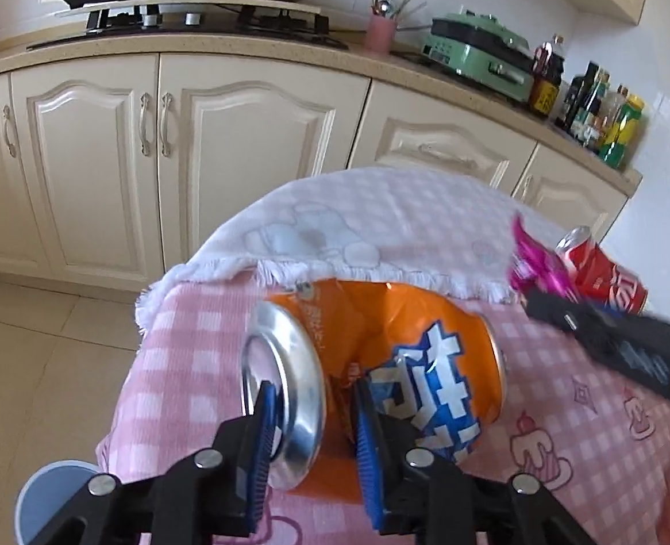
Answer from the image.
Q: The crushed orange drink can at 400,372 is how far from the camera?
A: approx. 121 mm
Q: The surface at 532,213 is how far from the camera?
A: approx. 405 mm
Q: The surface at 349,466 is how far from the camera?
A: approx. 105 mm
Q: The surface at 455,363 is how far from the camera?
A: approx. 118 mm
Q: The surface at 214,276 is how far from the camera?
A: approx. 186 mm
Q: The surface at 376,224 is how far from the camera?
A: approx. 269 mm
